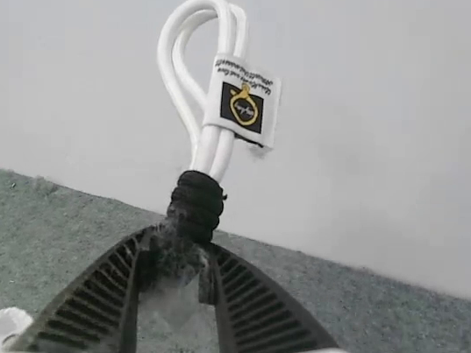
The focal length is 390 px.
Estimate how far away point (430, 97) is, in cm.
33.6
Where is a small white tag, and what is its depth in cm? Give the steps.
Position in the image: (243, 96)
Opposite edges: (237, 137), (250, 66)
Apparent span = √((250 - 237)² + (137 - 66)²) = 72 px
Physical span ≈ 2.4 cm
Distance from the camera = focal length × physical span / apparent span = 390 × 2.4 / 72 = 13.0 cm
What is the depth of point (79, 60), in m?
0.410
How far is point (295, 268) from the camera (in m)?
0.414
